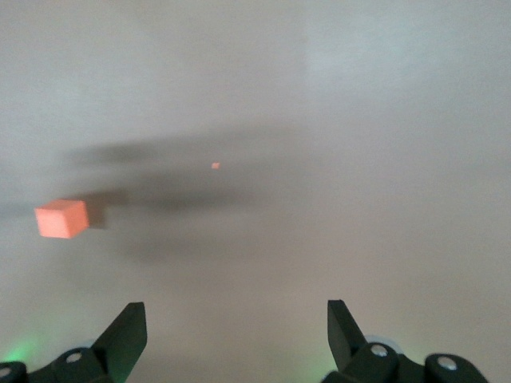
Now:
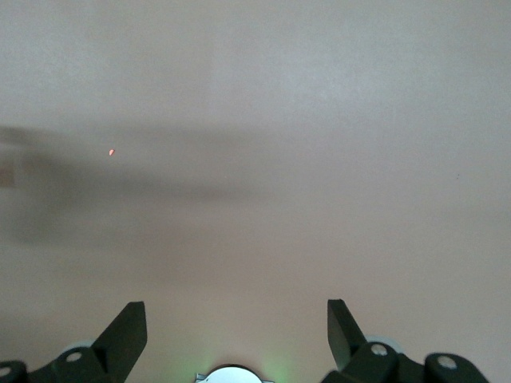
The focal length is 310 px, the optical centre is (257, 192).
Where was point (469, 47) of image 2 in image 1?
out of view
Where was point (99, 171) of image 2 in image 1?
[207, 187]
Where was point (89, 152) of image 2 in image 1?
[194, 171]
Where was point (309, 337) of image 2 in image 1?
[448, 327]
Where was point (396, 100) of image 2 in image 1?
out of view
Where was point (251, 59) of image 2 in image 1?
[349, 40]
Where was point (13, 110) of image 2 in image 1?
[121, 144]
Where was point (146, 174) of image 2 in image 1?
[253, 182]
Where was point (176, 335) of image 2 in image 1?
[302, 339]
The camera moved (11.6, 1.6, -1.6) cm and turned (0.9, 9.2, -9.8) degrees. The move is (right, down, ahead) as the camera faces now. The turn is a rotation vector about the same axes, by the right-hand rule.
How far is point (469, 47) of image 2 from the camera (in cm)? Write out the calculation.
Same point in image 1: out of view, so can't triangulate
Depth by eye ≈ 50.7 cm
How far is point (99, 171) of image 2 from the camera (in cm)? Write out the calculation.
Same point in image 1: (207, 187)
Lens distortion: small
With the camera's turn undone = (207, 187) rotated by (-0.9, -9.2, 9.8) degrees = (156, 179)
Disparity in x = 156 - 99 = 57 px
Pixels from centre = 156 - 257 = -101 px
Depth = (focal length × move right - pixels from centre × move ahead) / disparity = (310 × 11.6 - (-101) × (-1.6)) / 57 = (3596 - 161.6) / 57 = 3434.4 / 57 = 60.3 cm
